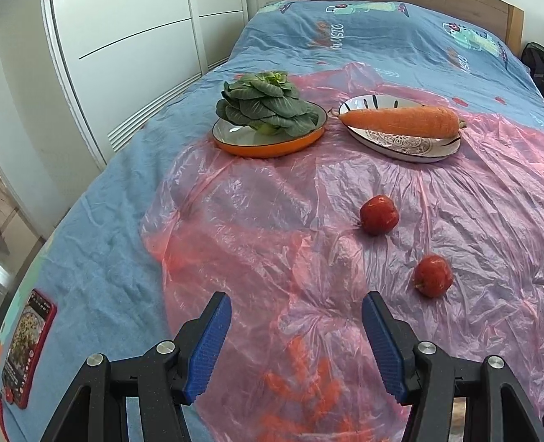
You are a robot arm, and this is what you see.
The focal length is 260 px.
<question>I want to know how far the leafy green vegetable located at x=265, y=103 is from the orange plate located at x=268, y=144.
(a) 2 in (b) 1 in (c) 9 in (d) 4 in</question>
<answer>(a)</answer>
<question>Checking: how far is the blue bedspread located at x=100, y=232 from my camera right now?
(a) 3 in (b) 2 in (c) 11 in (d) 6 in</question>
<answer>(c)</answer>
<question>Given the leafy green vegetable located at x=265, y=103 and the pink plastic sheet located at x=250, y=207, return the one farther from the camera.
(a) the pink plastic sheet (b) the leafy green vegetable</question>
<answer>(b)</answer>
<question>does the orange plate located at x=268, y=144 sit further than 6 in away from the lens
(a) No (b) Yes</question>
<answer>(b)</answer>
<question>How distant is the carrot located at x=401, y=121 from the blue bedspread located at x=100, y=232?
(a) 17 in (b) 30 in</question>
<answer>(a)</answer>
<question>whether the carrot located at x=401, y=121 is farther from the viewer than pixel x=259, y=23
(a) No (b) Yes</question>
<answer>(a)</answer>
